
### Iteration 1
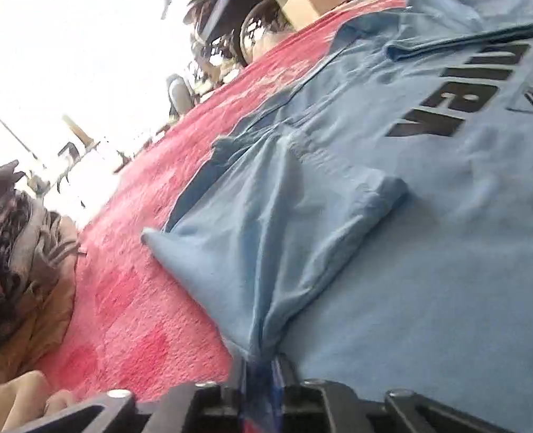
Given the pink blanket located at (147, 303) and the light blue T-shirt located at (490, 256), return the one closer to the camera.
light blue T-shirt

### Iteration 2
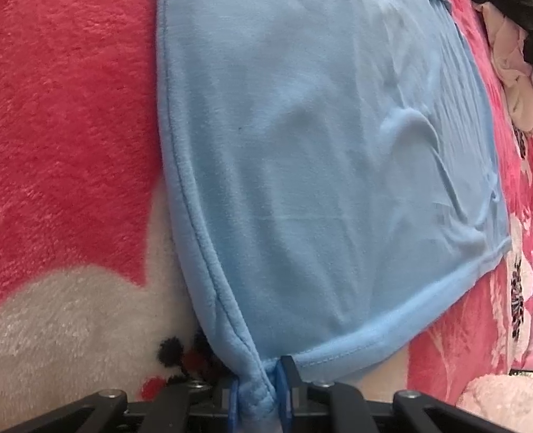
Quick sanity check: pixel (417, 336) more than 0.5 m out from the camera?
No.
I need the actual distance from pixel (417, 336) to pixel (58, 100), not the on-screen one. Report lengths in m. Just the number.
0.239
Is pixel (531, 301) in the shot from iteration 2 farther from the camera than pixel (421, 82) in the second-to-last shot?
Yes.
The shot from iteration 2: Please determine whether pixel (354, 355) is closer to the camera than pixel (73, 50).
No.
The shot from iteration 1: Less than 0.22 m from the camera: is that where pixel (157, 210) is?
No.
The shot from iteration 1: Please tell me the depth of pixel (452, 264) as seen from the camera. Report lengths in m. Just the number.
0.139
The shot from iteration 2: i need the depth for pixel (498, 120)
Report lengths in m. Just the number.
0.561
